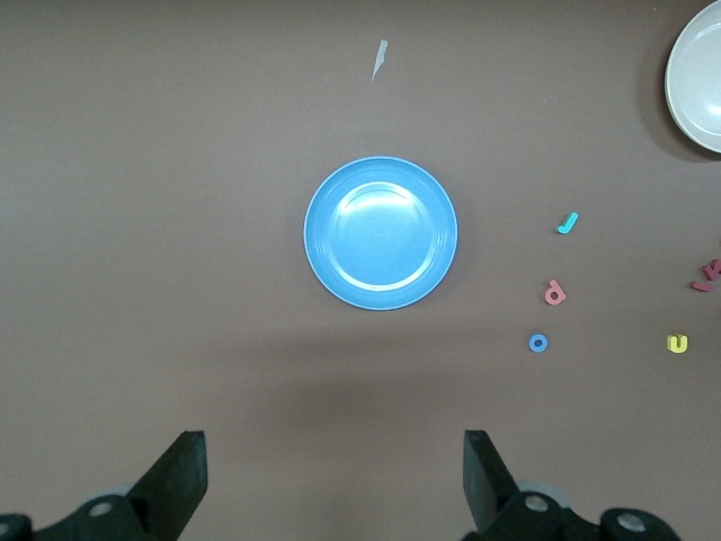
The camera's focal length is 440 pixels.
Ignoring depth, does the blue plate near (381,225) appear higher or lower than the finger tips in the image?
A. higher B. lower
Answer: A
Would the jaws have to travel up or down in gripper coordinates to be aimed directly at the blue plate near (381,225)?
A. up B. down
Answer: A
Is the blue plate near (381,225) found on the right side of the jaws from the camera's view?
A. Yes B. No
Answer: A
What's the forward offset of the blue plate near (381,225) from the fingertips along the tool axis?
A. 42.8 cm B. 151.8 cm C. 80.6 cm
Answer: A
